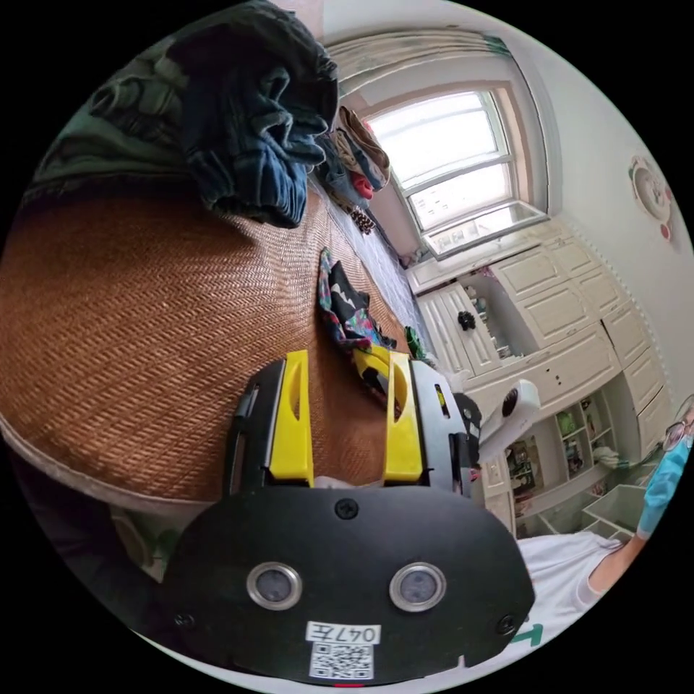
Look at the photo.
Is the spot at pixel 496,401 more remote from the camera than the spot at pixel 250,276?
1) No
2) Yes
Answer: 2
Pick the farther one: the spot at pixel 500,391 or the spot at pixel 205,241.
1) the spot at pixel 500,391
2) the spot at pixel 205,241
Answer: 1
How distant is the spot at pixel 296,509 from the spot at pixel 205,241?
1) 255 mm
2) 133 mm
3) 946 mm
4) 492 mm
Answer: 1
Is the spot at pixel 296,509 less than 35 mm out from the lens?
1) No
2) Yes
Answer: 1
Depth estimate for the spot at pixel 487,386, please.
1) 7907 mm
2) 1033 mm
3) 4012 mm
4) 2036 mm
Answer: 4
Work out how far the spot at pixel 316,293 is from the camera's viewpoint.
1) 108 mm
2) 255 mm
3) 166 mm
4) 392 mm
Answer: 4
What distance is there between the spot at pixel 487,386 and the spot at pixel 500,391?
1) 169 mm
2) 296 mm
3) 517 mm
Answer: 1
